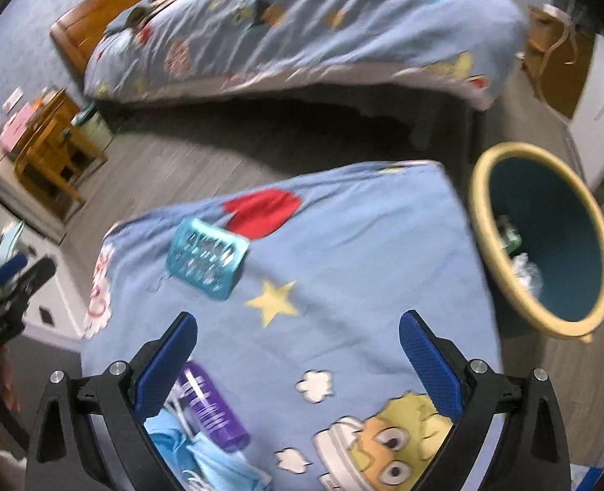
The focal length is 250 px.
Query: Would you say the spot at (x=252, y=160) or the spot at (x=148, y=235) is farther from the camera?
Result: The spot at (x=252, y=160).
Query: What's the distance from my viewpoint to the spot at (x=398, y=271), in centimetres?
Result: Approximately 22.5 cm.
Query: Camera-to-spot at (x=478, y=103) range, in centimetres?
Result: Approximately 20.7 cm.
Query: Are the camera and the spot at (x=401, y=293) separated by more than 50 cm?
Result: No.
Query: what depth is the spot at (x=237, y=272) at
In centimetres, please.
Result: Approximately 25.8 cm.
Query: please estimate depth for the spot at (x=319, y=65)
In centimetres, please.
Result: Approximately 35.2 cm.
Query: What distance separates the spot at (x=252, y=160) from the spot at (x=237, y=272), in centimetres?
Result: Approximately 50.2 cm.
